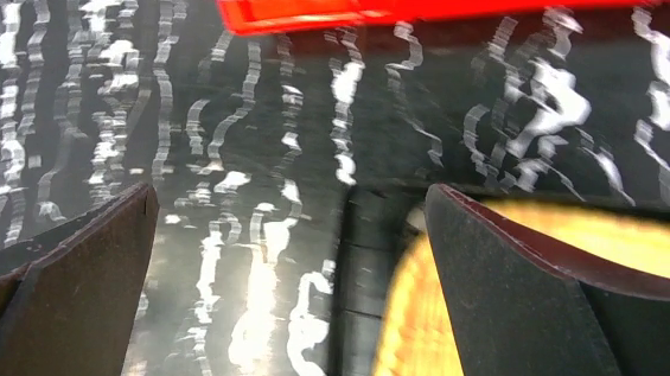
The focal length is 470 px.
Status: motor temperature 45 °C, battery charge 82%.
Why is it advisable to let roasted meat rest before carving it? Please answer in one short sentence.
Resting helps the meat retain its juices when it is carved.
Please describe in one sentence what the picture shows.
The picture shows two dark gripper fingers above a shiny, rippled dark surface, with a blurred yellow-orange item with a black edge at the lower right and part of a red, tray-like object at the top.
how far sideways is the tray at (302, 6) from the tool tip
7 mm right
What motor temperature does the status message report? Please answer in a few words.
45 °C.
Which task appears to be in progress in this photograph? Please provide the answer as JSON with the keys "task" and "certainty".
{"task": "possibly approaching or handling a yellow-orange item with a dark edge", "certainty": "low"}
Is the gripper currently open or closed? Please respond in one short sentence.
The gripper appears to be open.
